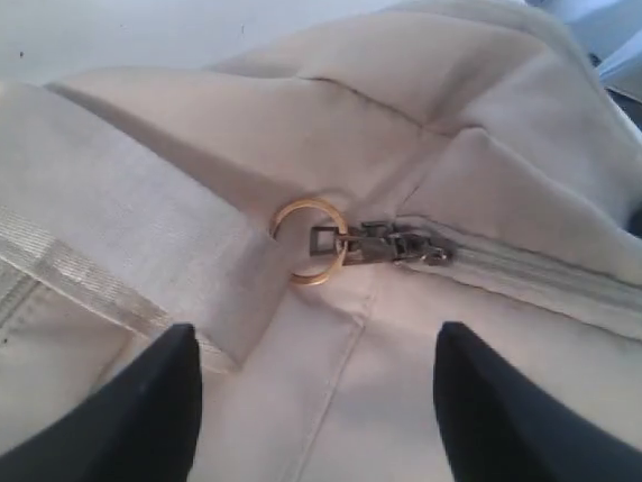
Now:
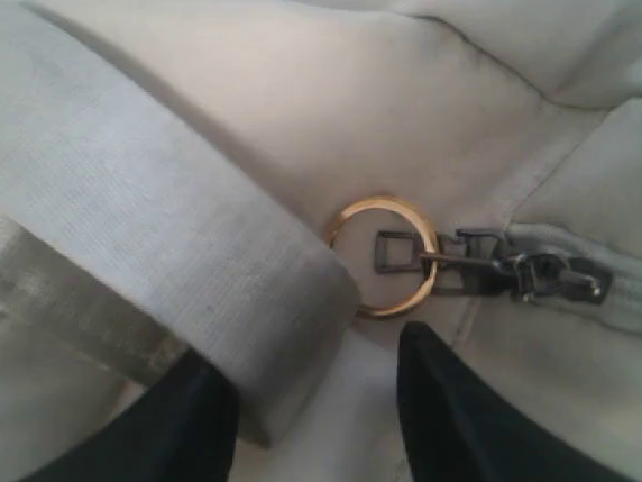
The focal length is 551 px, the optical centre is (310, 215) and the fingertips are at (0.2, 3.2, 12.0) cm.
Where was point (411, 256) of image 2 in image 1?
[332, 243]
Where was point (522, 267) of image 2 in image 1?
[397, 242]
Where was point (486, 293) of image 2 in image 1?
[376, 262]
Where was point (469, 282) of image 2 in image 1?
[367, 255]
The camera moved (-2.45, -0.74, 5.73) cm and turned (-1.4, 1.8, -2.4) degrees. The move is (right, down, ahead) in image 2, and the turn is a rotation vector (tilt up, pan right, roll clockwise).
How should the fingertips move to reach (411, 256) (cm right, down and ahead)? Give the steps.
In image 1: (332, 243)
Lens distortion: small
Corrected for the turn = (332, 243) rotated by (1.4, -1.8, 2.4) degrees = (314, 230)
Disparity in x = 314 - 411 = -97 px
Pixels from centre = 314 - 310 = 4 px
Depth = (focal length * move right - pixels from centre * move ahead) / disparity = (551 * (-2.45) - 4 * 5.73) / (-97) = (-1349.95 - 22.92) / (-97) = -1372.87 / (-97) = 14.2 cm
Right of the camera = (x - centre x) * depth / focal length = (411 - 310) * 14.2 / 551 = 2.6 cm
Down from the camera = (y - centre y) * depth / focal length = (256 - 215) * 14.2 / 551 = 1.1 cm
From the fingertips = (right, down, depth) - fingertips = (2.6, 1.1, 14.2) - (0.2, 3.2, 12.0) = (2.4, -2.1, 2.2) cm
Between the fingers? no
